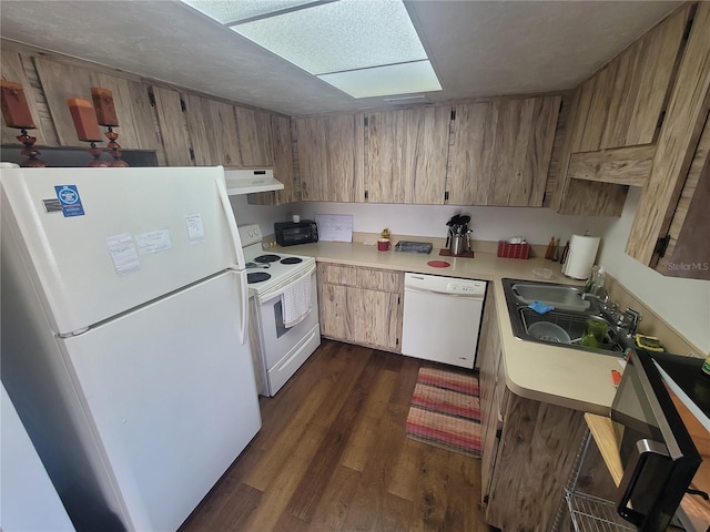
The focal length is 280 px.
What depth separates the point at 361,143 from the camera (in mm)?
2377

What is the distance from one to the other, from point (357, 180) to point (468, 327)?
1.52 m

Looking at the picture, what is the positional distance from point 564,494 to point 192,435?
5.29 feet

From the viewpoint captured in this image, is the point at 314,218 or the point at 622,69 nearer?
the point at 622,69

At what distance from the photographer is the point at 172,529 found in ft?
4.22

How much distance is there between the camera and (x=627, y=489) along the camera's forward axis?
0.65 m

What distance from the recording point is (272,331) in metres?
2.05

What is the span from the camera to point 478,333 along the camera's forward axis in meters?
2.16

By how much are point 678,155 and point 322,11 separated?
108cm

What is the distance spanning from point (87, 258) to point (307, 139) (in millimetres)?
2022

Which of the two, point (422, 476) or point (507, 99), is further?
point (507, 99)

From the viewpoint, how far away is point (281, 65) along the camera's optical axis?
1.32 meters

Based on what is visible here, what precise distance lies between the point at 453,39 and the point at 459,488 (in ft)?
7.01

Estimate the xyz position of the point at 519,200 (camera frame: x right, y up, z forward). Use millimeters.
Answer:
(1211, 485, 2074)

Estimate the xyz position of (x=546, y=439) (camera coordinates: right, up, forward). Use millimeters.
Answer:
(740, -672, 1092)

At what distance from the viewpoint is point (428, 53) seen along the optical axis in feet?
3.92

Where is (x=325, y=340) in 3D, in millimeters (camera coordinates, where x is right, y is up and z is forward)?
(-296, -754, 2842)

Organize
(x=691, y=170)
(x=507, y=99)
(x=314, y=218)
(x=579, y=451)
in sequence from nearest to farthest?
(x=691, y=170) < (x=579, y=451) < (x=507, y=99) < (x=314, y=218)

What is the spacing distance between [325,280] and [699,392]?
217cm

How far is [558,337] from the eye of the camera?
153 cm

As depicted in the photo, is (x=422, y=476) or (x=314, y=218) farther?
(x=314, y=218)

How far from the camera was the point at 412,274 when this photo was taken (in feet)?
7.27

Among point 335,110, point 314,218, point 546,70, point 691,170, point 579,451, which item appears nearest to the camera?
point 691,170
